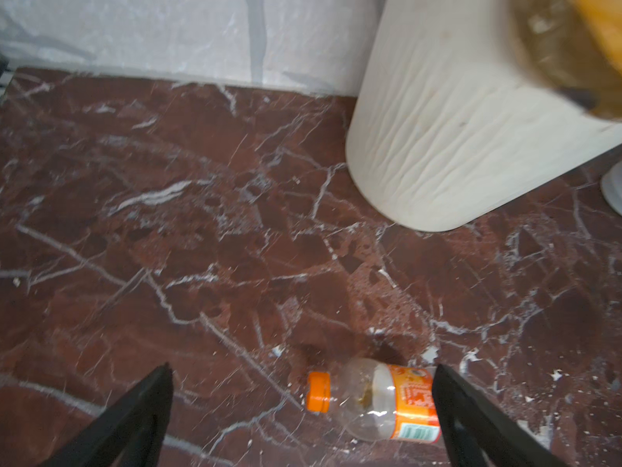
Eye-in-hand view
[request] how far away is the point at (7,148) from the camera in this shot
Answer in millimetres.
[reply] 310 mm
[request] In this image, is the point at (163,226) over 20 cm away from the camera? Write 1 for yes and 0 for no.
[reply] 1
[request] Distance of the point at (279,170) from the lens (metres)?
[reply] 0.361 m
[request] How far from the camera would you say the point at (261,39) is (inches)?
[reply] 15.0 in
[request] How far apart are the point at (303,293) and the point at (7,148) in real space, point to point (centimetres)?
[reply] 40.2 cm
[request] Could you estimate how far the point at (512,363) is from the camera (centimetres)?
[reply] 31.7 cm
